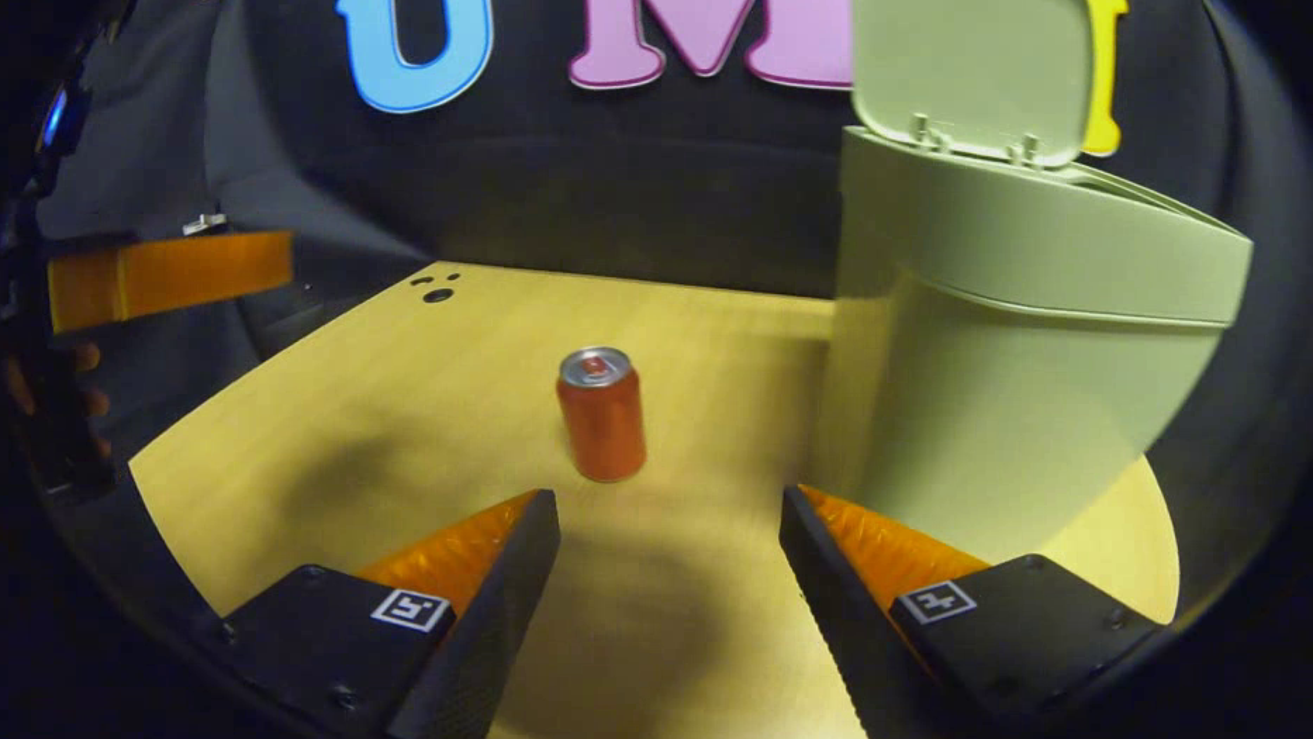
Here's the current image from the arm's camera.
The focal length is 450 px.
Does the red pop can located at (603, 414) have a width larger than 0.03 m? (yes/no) yes
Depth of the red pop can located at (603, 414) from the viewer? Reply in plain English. The distance between the lens and the red pop can located at (603, 414) is 32.6 cm.
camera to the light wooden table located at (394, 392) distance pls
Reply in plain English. The estimated depth of the light wooden table located at (394, 392) from the camera is 47.3 cm.
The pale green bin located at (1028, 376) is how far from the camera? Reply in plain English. The camera is separated from the pale green bin located at (1028, 376) by 12.3 cm.
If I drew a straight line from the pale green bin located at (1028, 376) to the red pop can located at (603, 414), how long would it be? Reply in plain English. The vector from the pale green bin located at (1028, 376) to the red pop can located at (603, 414) has a length of 27.7 cm.
